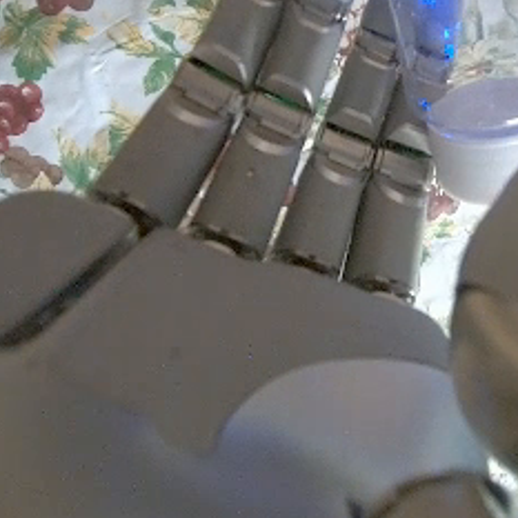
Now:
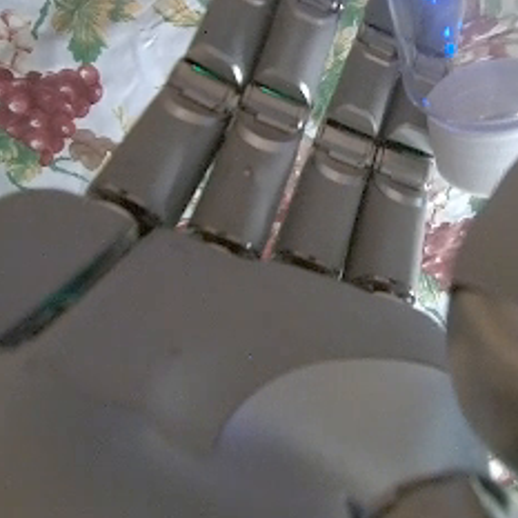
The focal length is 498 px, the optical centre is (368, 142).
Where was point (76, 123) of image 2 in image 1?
[11, 139]
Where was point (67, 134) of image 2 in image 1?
[0, 150]
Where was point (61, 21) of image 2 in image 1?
[8, 36]
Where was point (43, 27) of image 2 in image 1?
out of view
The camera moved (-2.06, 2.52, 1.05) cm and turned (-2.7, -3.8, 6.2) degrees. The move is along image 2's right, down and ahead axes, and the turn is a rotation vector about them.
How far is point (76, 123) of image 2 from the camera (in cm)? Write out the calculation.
Match in image 1: (11, 139)
Lens distortion: small
Without the rotation = (11, 139) rotated by (2.7, 3.8, -6.2) degrees = (59, 151)
Shift in y = 151 - 123 = 28 px
Pixels from centre = 151 - 142 = 9 px
Depth = (focal length × move down - pixels from centre × move ahead) / shift = (498 × 2.52 - 9 × 1.05) / 28 = (1254.96 - 9.45) / 28 = 1245.51 / 28 = 44.5 cm
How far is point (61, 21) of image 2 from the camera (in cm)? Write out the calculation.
Match in image 1: (8, 36)
Lens distortion: small, but non-square pixels can throw off triangulation
Depth by eye ≈ 43.2 cm
